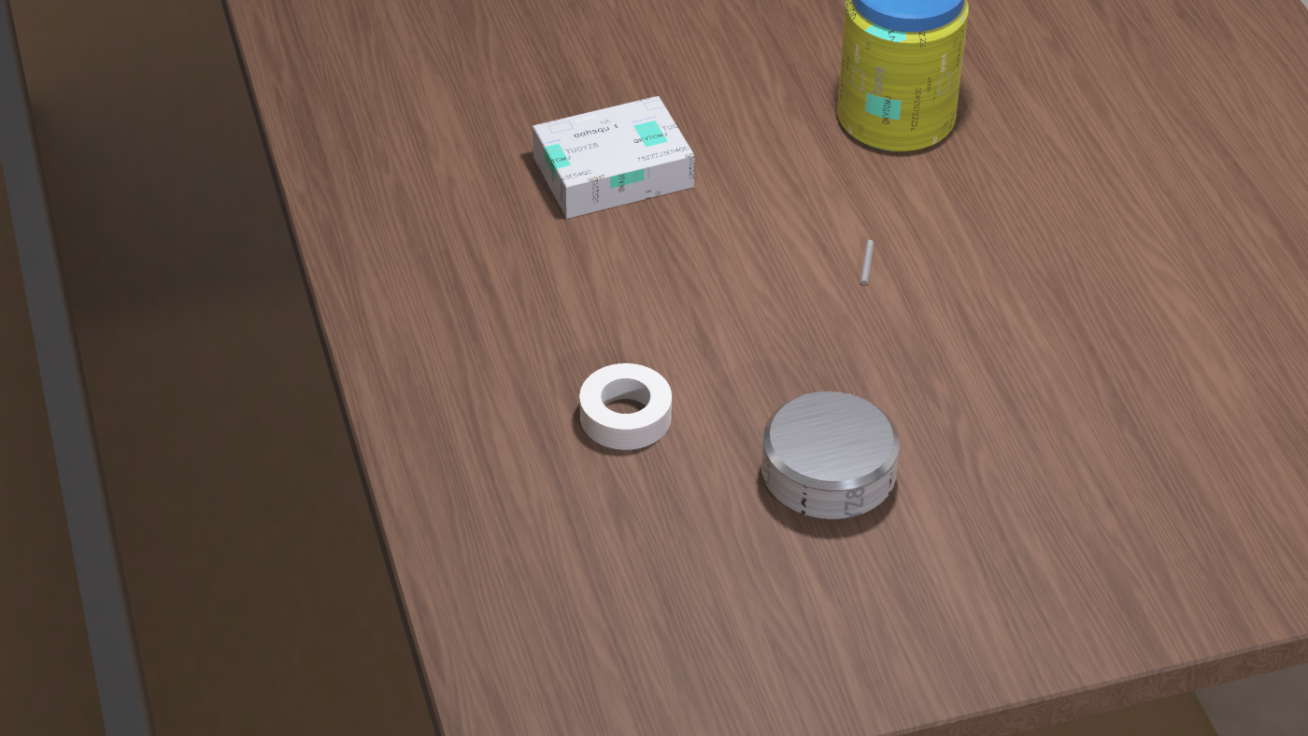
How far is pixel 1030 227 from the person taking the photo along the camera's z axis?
180.9 centimetres

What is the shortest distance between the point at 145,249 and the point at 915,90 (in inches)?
59.18

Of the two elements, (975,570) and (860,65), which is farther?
(860,65)

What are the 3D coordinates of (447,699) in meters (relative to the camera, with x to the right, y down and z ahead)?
(-0.121, 0.193, 1.515)

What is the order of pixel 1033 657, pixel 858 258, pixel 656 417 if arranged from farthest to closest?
pixel 858 258 → pixel 656 417 → pixel 1033 657

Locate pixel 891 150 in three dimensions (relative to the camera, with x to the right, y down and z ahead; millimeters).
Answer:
(170, -155, 1859)

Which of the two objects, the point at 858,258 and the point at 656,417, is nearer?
the point at 656,417

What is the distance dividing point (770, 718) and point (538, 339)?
13.54 inches

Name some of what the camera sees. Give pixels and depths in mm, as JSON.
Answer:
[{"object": "can", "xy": [830, 455], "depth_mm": 1607}]

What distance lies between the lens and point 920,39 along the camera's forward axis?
5.867 ft

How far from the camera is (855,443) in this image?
1614 millimetres

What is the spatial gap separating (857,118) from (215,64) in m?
1.666

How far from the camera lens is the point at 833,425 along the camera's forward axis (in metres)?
1.625

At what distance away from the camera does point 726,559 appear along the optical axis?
1592mm

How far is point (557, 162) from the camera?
1.807 m

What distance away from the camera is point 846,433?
1.620 meters

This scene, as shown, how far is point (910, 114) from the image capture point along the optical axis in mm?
1833

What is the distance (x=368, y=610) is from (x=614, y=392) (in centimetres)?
108.9
